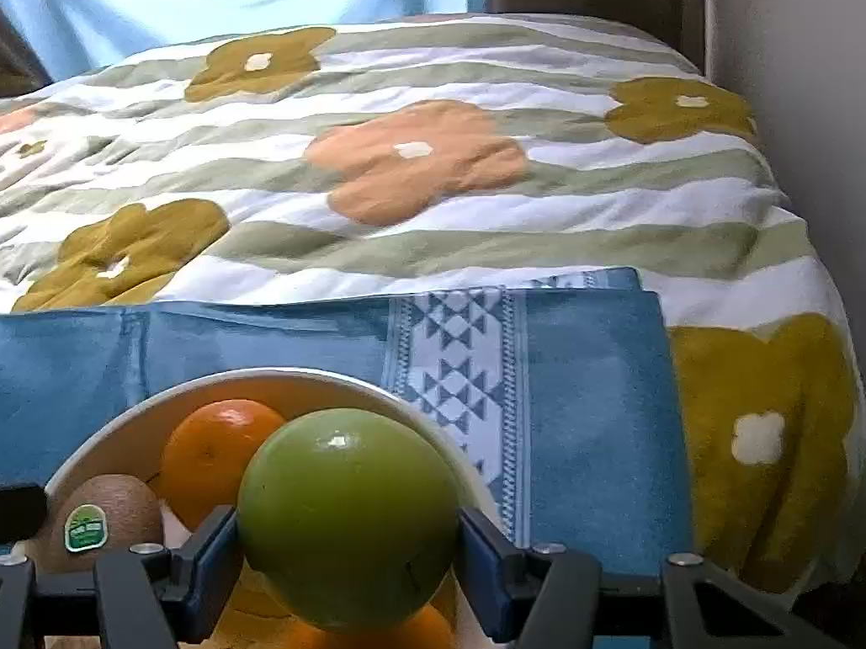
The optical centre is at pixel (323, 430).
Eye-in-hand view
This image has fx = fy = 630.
Query: x, y, z in inches of the large smooth green apple relative to the camera (x right, y up, z backward)?
Result: (0.0, -1.0, -4.7)
